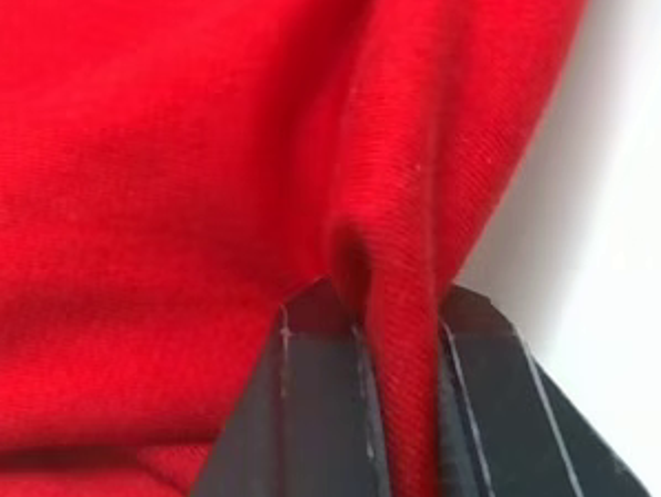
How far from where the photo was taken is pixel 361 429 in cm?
6.5

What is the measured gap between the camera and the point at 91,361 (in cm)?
9.3

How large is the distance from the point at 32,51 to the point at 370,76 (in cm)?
5.7

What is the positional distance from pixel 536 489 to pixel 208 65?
0.068 meters

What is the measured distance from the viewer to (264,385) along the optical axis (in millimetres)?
70

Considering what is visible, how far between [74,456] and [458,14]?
0.065 metres

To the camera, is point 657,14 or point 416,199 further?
point 657,14

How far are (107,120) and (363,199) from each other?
0.145ft

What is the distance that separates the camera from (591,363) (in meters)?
0.104

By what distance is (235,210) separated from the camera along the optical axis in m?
0.098

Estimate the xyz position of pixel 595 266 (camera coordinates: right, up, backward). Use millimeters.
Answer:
(32, -2, -109)

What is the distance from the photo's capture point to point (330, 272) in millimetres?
85

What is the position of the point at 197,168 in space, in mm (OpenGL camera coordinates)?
(-16, 9, -103)

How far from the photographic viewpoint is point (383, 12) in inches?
3.91

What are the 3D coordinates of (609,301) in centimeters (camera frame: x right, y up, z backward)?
(3.3, -0.6, -10.7)

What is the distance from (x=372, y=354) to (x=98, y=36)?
7.4 cm

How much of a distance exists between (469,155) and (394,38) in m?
0.015

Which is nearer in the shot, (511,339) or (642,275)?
(511,339)

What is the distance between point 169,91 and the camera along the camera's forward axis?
109 mm

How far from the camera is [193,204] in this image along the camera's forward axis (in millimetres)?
100
